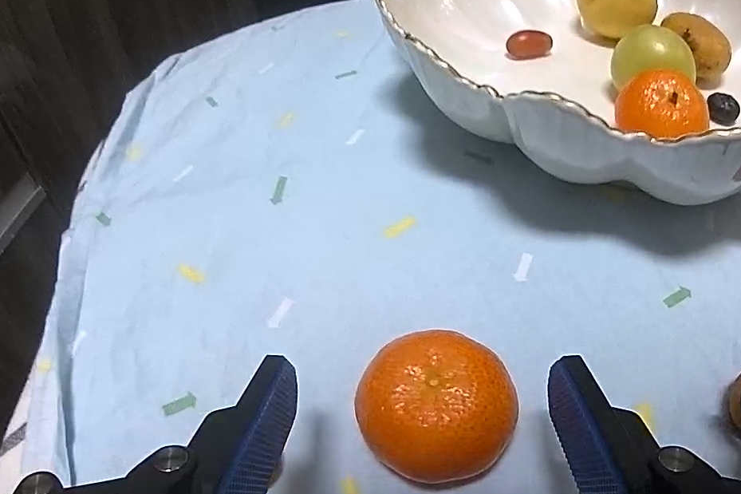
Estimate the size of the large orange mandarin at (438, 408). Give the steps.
True span ≈ 4.4 cm
Edges: (368, 366), (505, 448)
Span in pixels = √((505 - 368)² + (448 - 366)²) = 160 px
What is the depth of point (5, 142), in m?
0.328
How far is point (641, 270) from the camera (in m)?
0.184
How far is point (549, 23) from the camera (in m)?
0.314
